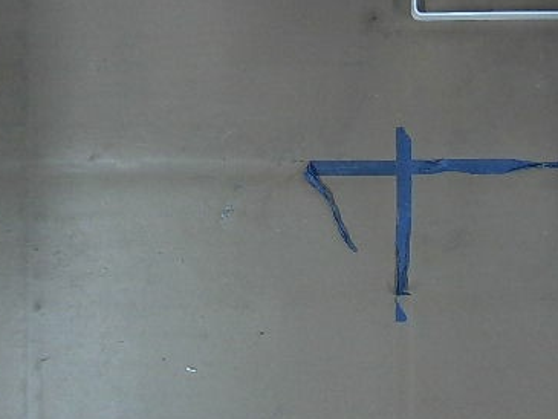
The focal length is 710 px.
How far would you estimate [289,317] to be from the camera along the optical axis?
0.47 m

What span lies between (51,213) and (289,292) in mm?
168

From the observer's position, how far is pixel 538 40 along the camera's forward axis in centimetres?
45.5

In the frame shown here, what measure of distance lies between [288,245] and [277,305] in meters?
0.04

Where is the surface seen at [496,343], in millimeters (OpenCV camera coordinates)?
(142, 88, 462)

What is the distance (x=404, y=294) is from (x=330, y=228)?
65 millimetres

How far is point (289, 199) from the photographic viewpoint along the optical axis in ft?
1.53

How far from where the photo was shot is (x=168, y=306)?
0.47 metres

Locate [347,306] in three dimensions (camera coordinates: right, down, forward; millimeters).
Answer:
(45, 64, 467)

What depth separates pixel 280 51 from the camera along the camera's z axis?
0.47 meters

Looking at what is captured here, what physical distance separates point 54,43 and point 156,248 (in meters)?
0.15

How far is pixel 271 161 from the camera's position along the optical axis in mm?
468

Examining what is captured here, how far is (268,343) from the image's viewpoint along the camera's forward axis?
1.545 ft

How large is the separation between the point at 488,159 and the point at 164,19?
0.767ft

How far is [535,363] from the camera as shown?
1.510 ft

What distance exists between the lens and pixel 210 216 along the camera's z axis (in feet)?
1.55

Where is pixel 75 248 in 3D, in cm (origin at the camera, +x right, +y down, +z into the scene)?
(-13.5, 2.6, 47.7)

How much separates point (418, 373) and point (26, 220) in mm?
279
